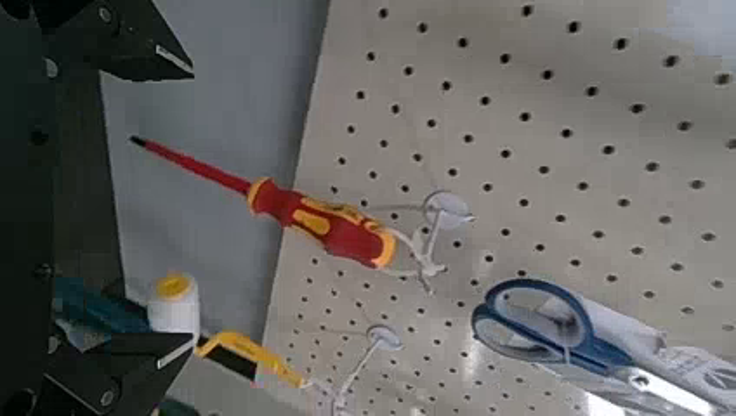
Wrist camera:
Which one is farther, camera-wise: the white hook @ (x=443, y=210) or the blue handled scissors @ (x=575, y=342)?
The white hook
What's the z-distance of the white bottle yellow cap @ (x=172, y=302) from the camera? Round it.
32 centimeters
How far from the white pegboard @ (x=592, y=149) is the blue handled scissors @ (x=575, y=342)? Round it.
13 centimeters
